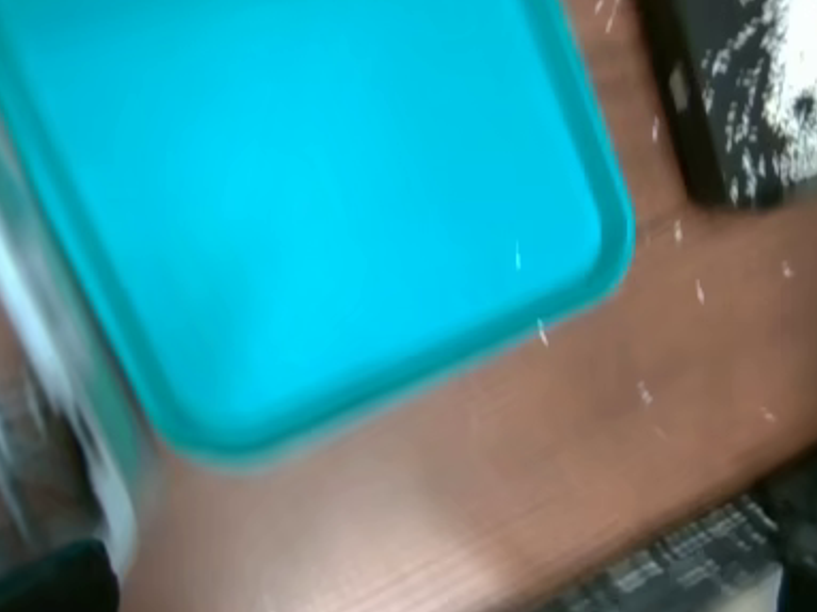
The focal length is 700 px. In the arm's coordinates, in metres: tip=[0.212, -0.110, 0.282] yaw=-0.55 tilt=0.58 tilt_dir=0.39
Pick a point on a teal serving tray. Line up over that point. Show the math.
Teal serving tray: pixel (303, 124)
Going straight down, the gripper lands at: (251, 394)
Gap right in the image: about 0.026 m
Gap up in the image: about 0.147 m
Image right, in the arm's axes = (cos(yaw), sin(yaw)) = (cos(-0.55), sin(-0.55)) = (0.853, -0.523)
Image up, in the arm's axes = (-sin(yaw), cos(yaw)) = (0.523, 0.853)
Move = gap right * image right + gap up * image up = 0.026 * (0.853, -0.523) + 0.147 * (0.523, 0.853) = (0.099, 0.112) m
Goal = tip + move = (0.212, -0.110) + (0.099, 0.112) = (0.311, 0.002) m
Length of the move = sqrt(0.099^2 + 0.112^2) = 0.149 m
Already lined up (within 0.02 m)? 0.149 >= 0.02, so no
